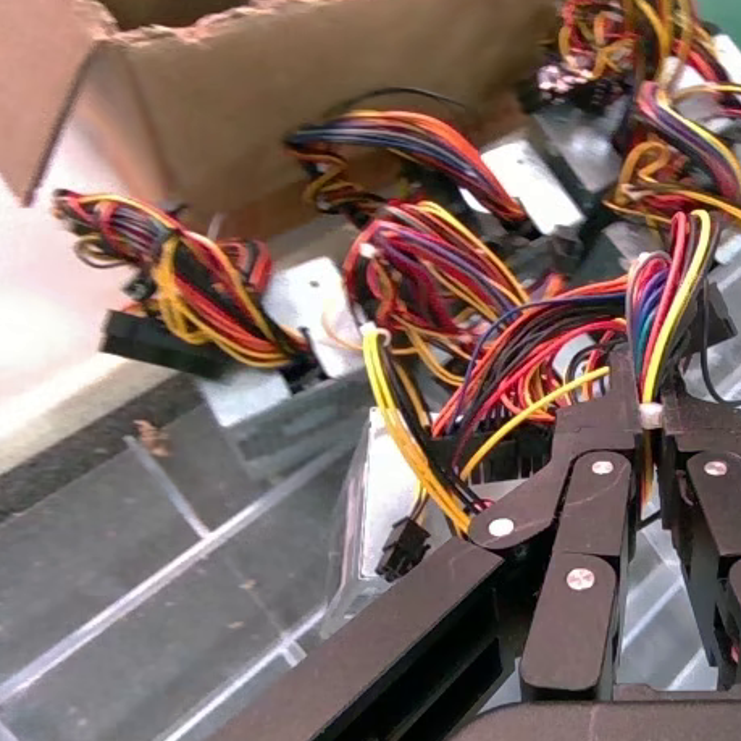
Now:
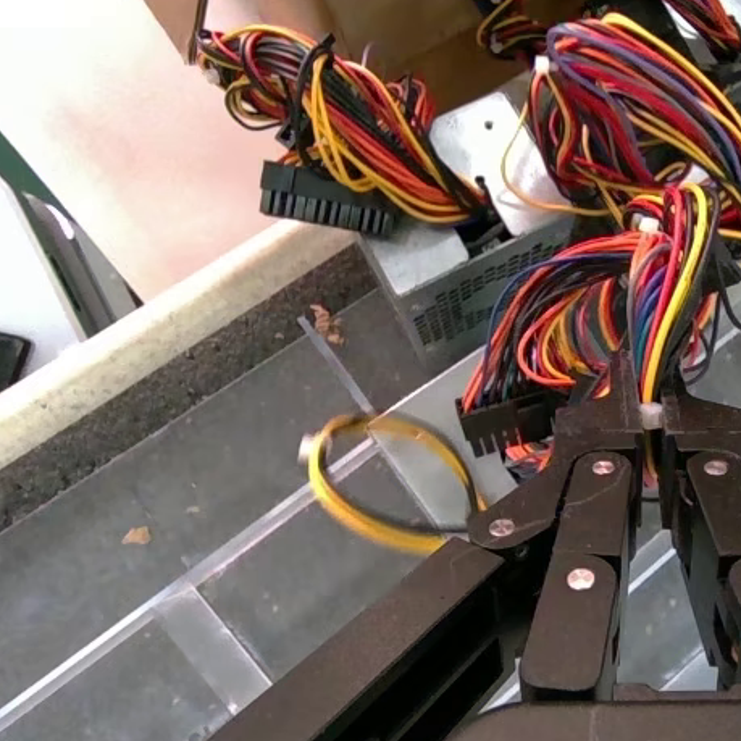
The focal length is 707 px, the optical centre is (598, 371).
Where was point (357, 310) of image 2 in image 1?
[184, 425]
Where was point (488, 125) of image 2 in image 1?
[313, 283]
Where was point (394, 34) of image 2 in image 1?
[225, 189]
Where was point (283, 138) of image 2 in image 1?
[128, 290]
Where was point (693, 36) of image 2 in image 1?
[486, 212]
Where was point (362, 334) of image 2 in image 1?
[188, 447]
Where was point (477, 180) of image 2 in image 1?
[300, 330]
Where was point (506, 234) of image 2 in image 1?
[324, 376]
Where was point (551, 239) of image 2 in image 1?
[365, 374]
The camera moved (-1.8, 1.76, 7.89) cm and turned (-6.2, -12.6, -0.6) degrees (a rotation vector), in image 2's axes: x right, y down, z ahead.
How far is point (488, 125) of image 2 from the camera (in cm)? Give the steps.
Match in image 1: (313, 283)
Lens distortion: small
Corrected for the turn = (313, 283) rotated by (6.2, 12.6, 0.6) degrees = (479, 209)
Disparity in y = 209 - 125 = 84 px
Pixels from centre = 209 - 371 = -162 px
Depth = (focal length · move down - pixels from centre · move ahead) / disparity = (707 · 1.76 - (-162) · 7.89) / 84 = (1244.32 - (-1278.18)) / 84 = 2522.5 / 84 = 30.0 cm
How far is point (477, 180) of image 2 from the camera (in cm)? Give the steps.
Match in image 1: (300, 330)
Lens distortion: small
Corrected for the turn = (300, 330) rotated by (6.2, 12.6, 0.6) degrees = (469, 255)
Disparity in y = 255 - 180 = 75 px
Pixels from centre = 255 - 371 = -116 px
Depth = (focal length · move down - pixels from centre · move ahead) / disparity = (707 · 1.76 - (-116) · 7.89) / 75 = (1244.32 - (-915.24)) / 75 = 2159.56 / 75 = 28.8 cm
